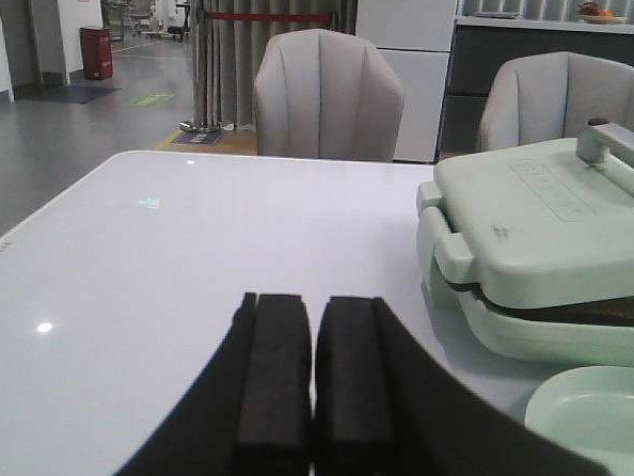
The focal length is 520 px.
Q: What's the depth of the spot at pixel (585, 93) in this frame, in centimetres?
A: Roughly 131.2 centimetres.
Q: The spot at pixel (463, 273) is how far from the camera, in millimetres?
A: 397 millimetres.
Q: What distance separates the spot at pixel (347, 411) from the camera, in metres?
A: About 0.083 metres from the camera.
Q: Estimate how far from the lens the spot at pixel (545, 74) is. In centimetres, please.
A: Estimated at 131.4 centimetres.
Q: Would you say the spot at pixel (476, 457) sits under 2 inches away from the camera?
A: No.
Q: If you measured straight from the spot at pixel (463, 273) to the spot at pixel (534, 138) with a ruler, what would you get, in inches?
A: It's about 42.2 inches.
